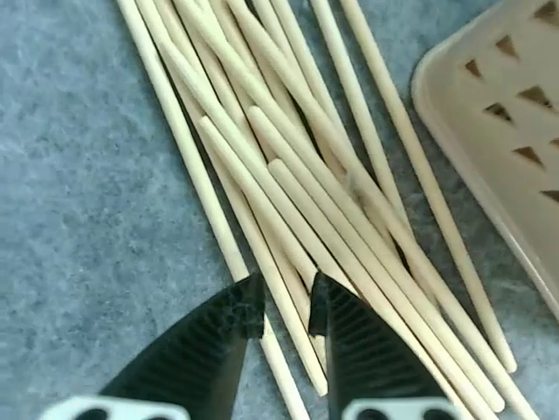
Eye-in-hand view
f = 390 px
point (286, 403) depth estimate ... 6 inches
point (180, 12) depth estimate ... 5 inches
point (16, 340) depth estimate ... 5 inches
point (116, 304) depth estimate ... 5 inches
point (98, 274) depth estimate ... 5 inches
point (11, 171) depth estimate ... 5 inches
